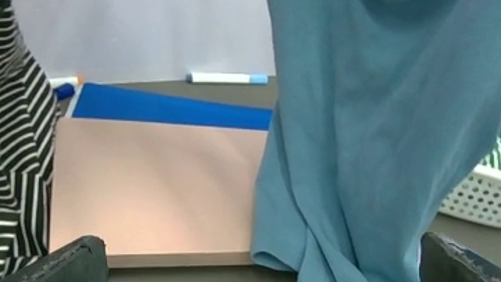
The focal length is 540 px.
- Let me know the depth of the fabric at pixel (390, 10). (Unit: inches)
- Approx. 15.0 in
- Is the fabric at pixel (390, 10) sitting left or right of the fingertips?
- Right
